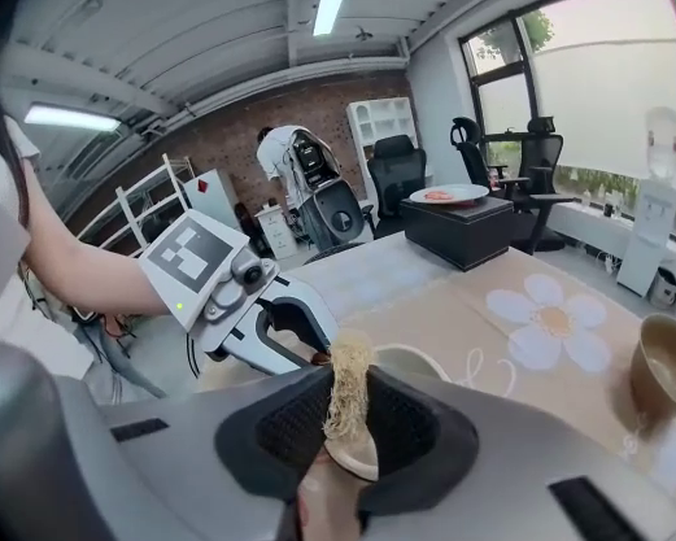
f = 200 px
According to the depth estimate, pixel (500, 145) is 1878 mm from the camera.
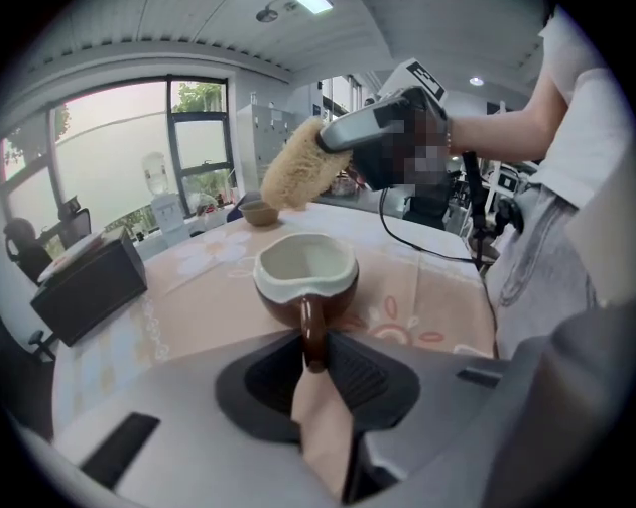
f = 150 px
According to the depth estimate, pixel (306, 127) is 114 mm from the camera.
